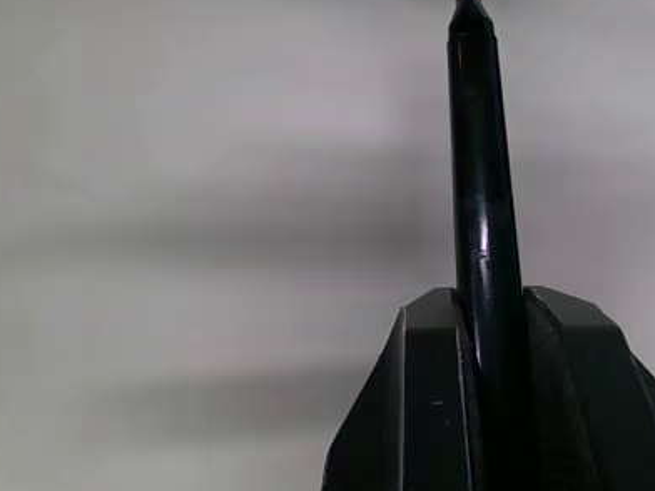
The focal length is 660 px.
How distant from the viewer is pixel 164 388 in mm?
157

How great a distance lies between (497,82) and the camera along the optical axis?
109 millimetres

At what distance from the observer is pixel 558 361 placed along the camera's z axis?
71 mm

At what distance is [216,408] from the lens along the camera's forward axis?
0.16 meters

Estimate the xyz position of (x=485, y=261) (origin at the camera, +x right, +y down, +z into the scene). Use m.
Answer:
(0.023, 0.002, 0.093)

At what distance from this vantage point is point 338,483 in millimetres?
62

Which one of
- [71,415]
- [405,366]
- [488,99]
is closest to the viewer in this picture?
[405,366]

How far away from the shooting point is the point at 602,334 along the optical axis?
7.2cm

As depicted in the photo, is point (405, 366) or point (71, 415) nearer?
point (405, 366)

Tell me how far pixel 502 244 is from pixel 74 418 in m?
0.11

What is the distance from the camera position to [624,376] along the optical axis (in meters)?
0.07

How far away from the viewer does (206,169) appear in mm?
183

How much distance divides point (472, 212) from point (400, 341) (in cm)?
3.0

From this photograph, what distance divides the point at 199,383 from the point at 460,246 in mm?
86

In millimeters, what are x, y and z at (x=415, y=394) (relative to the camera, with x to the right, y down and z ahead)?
(9, 16, 67)

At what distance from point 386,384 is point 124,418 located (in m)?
0.10

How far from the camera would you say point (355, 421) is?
2.65 inches

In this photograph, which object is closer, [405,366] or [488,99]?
[405,366]

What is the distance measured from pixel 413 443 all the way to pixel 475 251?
3.9cm

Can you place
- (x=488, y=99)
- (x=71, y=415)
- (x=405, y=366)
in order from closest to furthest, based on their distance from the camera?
(x=405, y=366) → (x=488, y=99) → (x=71, y=415)

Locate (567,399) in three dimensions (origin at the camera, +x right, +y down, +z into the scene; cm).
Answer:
(2.5, 1.6, 6.7)

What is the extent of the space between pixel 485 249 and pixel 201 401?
90mm
